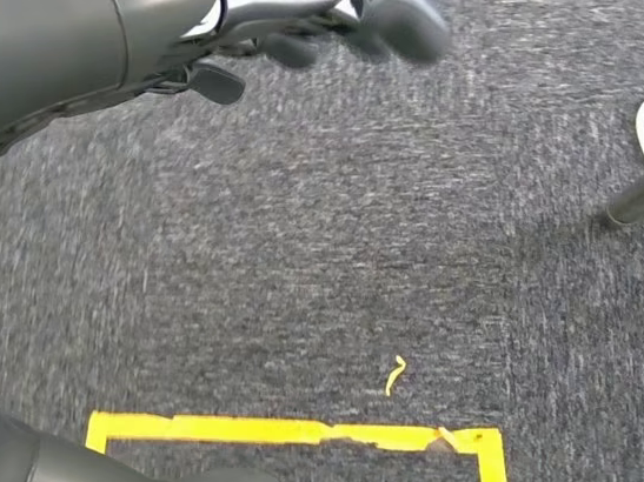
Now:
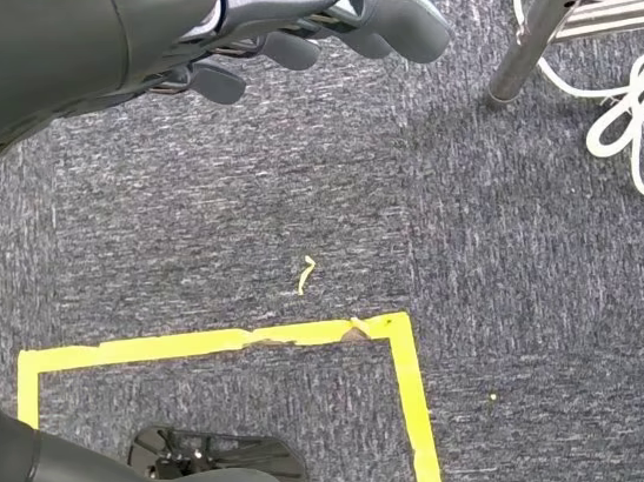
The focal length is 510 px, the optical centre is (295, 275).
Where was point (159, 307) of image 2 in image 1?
[238, 387]
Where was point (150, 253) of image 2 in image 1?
[236, 330]
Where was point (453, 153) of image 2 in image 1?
[562, 268]
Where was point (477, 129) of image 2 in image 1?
[589, 247]
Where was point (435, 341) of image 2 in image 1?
[527, 465]
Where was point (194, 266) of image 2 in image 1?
[280, 350]
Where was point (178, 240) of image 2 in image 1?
[266, 321]
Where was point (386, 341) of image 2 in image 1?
[474, 457]
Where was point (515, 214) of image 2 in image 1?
[624, 340]
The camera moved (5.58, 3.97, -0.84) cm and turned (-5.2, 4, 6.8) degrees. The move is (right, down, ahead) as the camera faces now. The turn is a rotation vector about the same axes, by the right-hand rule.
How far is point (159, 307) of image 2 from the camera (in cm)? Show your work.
Same point in image 1: (238, 387)
Lens distortion: small
Corrected for the turn = (238, 387) rotated by (5.2, -4, -6.8) degrees = (214, 348)
Parallax in x = 214 − 159 = 55 px
Pixels from centre = 214 − 295 = -81 px
Depth = (focal length × move right − pixels from centre × move ahead) ÷ parallax = (510 × 5.58 − (-81) × (-0.84)) ÷ 55 = (2845.8 − 68.04) ÷ 55 = 2777.76 ÷ 55 = 50.5 cm
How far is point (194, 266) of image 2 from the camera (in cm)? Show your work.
Same point in image 1: (280, 350)
Lens distortion: small
Corrected for the turn = (280, 350) rotated by (5.2, -4, -6.8) degrees = (251, 307)
Parallax in x = 251 − 194 = 57 px
Pixels from centre = 251 − 295 = -44 px
Depth = (focal length × move right − pixels from centre × move ahead) ÷ parallax = (510 × 5.58 − (-44) × (-0.84)) ÷ 57 = (2845.8 − 36.96) ÷ 57 = 2808.84 ÷ 57 = 49.3 cm
